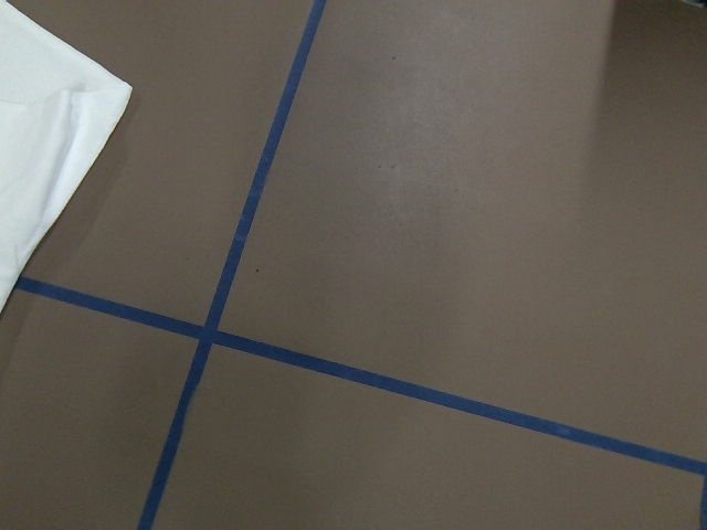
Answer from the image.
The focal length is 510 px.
From this vantage point, how far off is the spot at pixel (475, 287) in meters? Answer in a sentence.
As far as I can tell, the spot at pixel (475, 287) is 0.404 m from the camera.

Find the distance between the spot at pixel (475, 287) and the spot at pixel (314, 316). Measure in meters. Answer in a sentence.
The segment joining the spot at pixel (475, 287) and the spot at pixel (314, 316) has a length of 0.129 m.

distance from camera to the spot at pixel (288, 401) in meters? Answer in a sentence.
The scene depth at the spot at pixel (288, 401) is 0.380 m.

Roughly how far is the spot at pixel (361, 388) from the spot at pixel (246, 273) in the actual scene in meters? Answer in a sentence.
Measured in 3D, the distance from the spot at pixel (361, 388) to the spot at pixel (246, 273) is 0.124 m.

If I'm looking through this camera, how far away is the spot at pixel (246, 273) in meters? Answer in a sentence.
Along the camera's viewing axis, the spot at pixel (246, 273) is 0.395 m out.

